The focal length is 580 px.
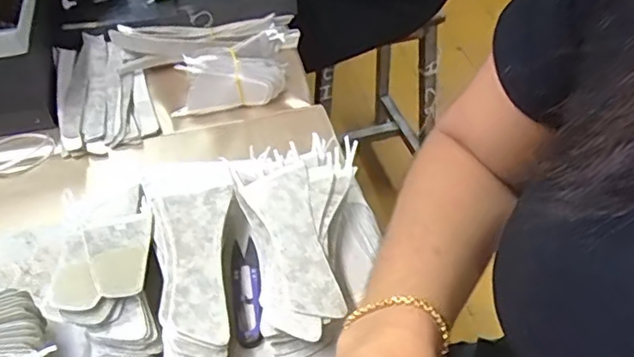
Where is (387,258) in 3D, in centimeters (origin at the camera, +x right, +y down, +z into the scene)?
(4.0, 4.6, 33.3)

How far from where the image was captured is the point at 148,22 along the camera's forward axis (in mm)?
708

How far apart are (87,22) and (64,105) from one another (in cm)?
15.9

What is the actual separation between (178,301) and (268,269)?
7.5cm

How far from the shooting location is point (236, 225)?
1.636 ft

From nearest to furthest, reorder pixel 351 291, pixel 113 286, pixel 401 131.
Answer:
1. pixel 113 286
2. pixel 351 291
3. pixel 401 131

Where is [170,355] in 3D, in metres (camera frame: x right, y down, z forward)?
(-0.101, 0.121, 0.389)

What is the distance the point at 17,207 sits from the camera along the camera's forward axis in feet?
1.692

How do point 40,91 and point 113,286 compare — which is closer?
point 113,286

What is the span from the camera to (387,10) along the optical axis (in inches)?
40.76

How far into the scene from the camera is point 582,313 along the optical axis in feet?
0.759

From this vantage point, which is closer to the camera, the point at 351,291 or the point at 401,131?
the point at 351,291

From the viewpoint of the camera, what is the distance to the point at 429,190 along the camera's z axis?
0.369 metres

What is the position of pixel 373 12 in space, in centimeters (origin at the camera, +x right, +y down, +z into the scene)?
(9.5, -28.3, 101.2)

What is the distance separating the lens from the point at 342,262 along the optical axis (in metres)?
0.471

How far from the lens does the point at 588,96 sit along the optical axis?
232 millimetres

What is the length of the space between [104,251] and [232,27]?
364mm

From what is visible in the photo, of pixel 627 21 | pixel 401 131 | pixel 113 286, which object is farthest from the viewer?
pixel 401 131

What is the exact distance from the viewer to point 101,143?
1.878 feet

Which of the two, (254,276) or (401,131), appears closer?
(254,276)

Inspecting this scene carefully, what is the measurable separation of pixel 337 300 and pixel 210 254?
0.104 meters

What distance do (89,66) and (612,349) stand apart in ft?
2.002

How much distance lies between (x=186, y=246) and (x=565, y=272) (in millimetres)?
288
